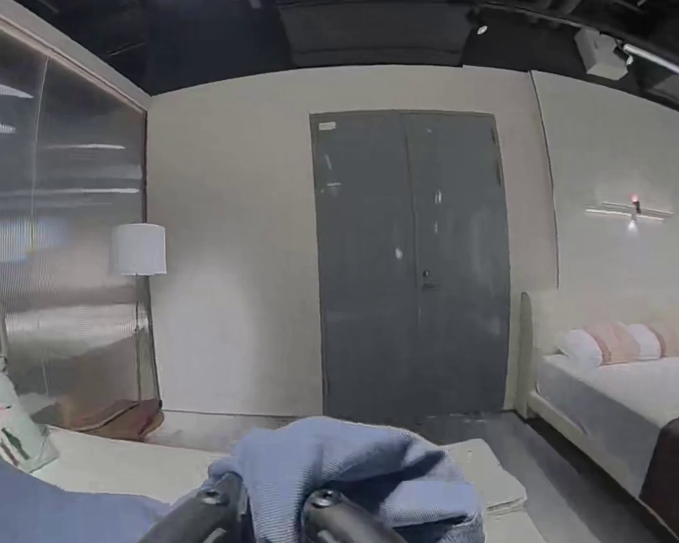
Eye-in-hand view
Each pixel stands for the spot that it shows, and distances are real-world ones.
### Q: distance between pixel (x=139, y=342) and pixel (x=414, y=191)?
Approx. 2.35 meters.

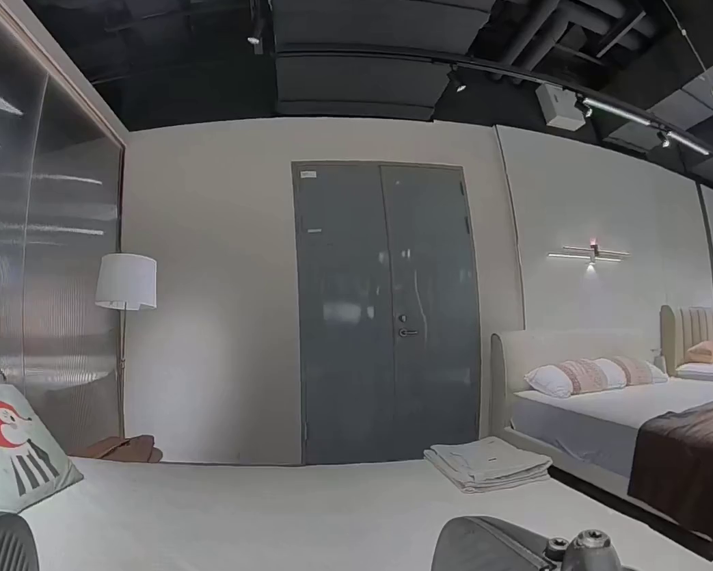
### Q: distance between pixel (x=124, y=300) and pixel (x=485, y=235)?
Approx. 2.77 meters.

